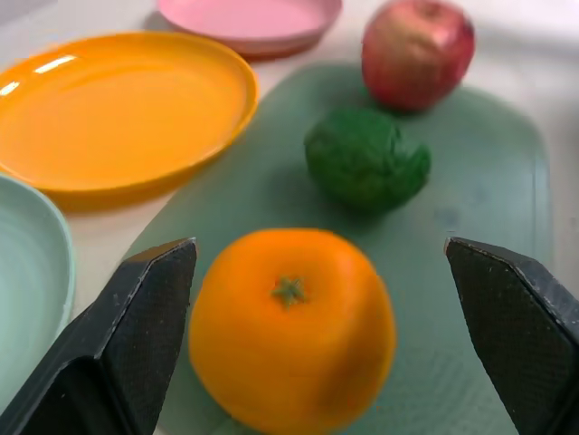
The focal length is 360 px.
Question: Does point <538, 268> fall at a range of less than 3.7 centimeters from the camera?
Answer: no

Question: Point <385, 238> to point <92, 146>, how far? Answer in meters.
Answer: approximately 0.206 meters

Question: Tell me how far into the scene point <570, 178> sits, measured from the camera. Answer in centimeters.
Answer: approximately 23.6 centimeters

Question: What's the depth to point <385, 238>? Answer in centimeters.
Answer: approximately 20.2 centimeters

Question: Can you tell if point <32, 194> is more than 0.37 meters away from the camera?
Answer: no

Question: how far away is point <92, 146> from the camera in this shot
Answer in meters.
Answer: approximately 0.247 meters

